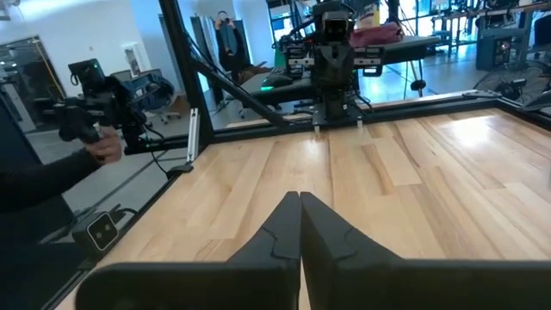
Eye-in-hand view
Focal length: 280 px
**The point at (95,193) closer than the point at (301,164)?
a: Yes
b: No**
b: No

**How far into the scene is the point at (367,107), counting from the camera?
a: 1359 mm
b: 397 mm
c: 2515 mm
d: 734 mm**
d: 734 mm

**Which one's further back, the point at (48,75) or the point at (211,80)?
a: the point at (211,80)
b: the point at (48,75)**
b: the point at (48,75)

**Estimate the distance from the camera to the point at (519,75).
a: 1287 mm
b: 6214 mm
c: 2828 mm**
c: 2828 mm

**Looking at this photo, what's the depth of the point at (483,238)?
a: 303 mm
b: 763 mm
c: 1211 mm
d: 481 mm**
a: 303 mm

